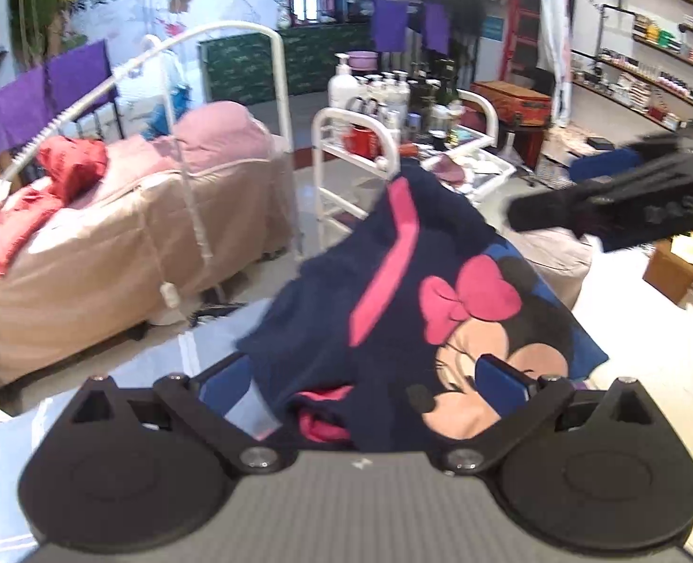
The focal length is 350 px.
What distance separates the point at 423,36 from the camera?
2.138 meters

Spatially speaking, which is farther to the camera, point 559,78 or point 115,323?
point 559,78

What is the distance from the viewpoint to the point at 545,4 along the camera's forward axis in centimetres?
159.6

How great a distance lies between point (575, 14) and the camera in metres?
1.594

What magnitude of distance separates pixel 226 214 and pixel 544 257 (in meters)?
1.019

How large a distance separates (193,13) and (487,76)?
2.714 m

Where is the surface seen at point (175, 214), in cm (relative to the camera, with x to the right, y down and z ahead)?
(-54.9, -21.2, 102.2)

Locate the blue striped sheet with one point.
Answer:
(135,383)

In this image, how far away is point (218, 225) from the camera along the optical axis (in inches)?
44.96

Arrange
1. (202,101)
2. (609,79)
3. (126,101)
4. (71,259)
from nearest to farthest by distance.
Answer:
(71,259) → (609,79) → (126,101) → (202,101)

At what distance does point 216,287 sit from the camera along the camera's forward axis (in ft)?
4.266

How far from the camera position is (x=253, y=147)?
1140 millimetres

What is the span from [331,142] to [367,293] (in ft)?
2.727

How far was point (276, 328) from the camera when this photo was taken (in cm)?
29.4

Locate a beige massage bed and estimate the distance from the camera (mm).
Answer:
(121, 222), 930 mm

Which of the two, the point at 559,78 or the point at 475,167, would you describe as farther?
the point at 559,78

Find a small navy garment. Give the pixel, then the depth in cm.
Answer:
(405, 307), 26.9 cm

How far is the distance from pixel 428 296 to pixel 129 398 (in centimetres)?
22.7

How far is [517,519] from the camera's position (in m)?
0.043

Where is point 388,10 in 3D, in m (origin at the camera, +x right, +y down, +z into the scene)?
(0.281, -1.928, 1.959)
